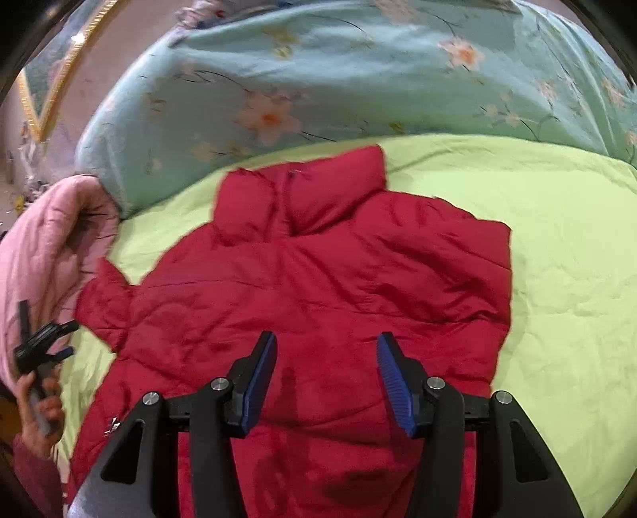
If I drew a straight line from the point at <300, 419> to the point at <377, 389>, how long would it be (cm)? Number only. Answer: 5.6
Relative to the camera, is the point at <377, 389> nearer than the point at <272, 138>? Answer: Yes
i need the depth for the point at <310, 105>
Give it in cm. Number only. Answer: 29.6
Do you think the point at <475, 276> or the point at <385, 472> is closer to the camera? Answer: point at <385, 472>
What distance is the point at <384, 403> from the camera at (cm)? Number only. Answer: 12.8
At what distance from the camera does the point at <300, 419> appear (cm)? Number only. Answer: 14.2
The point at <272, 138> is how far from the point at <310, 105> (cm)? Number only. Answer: 8.7
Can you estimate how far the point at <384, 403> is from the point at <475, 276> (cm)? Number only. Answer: 10.7
